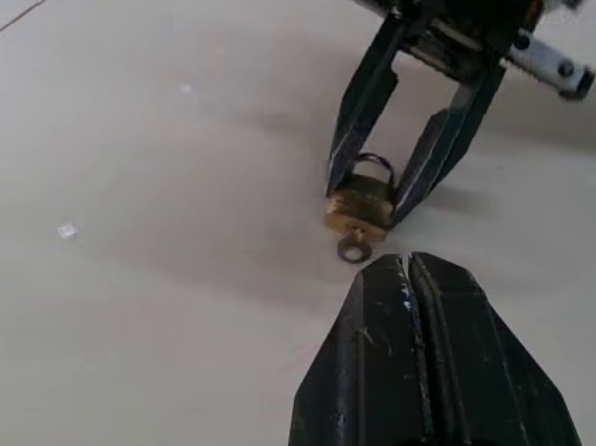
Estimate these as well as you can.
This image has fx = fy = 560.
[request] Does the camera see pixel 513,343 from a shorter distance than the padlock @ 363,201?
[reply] yes
